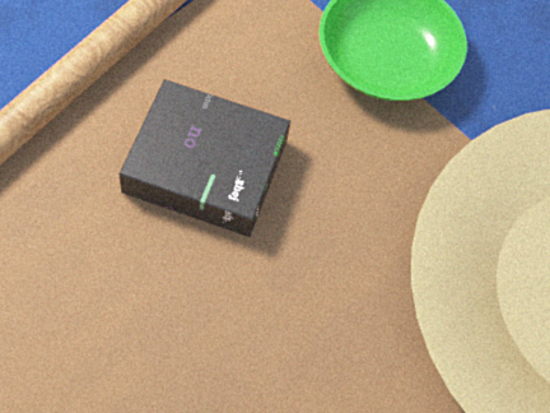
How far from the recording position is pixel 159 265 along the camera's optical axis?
543 millimetres

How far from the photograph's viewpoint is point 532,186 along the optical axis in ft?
1.908

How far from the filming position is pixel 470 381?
0.516m

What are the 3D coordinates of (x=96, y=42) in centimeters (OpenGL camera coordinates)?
(-11.6, 10.6, -57.9)

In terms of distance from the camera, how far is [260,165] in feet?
1.801

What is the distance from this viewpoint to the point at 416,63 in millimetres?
620

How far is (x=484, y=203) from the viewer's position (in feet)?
1.868

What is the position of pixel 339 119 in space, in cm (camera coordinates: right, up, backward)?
(4.2, 5.8, -60.0)

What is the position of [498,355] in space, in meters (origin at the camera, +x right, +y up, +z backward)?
(0.127, -0.084, -0.529)

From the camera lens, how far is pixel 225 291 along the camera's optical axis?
54.0 cm

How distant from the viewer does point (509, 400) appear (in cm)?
51.5

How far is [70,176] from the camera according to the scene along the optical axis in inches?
22.20
